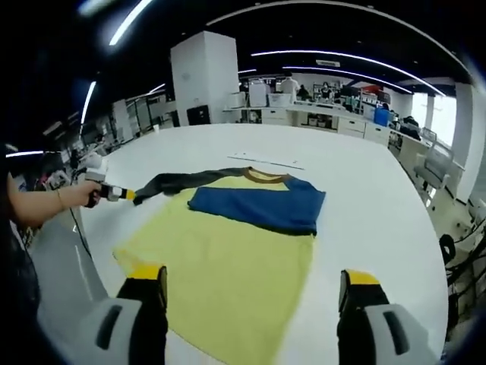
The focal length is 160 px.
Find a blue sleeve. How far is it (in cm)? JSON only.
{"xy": [285, 212], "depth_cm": 31.5}
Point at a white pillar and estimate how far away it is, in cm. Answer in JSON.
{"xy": [205, 60], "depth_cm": 199.7}
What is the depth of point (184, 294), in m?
0.19
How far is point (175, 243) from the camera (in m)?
0.27
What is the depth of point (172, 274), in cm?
21.9
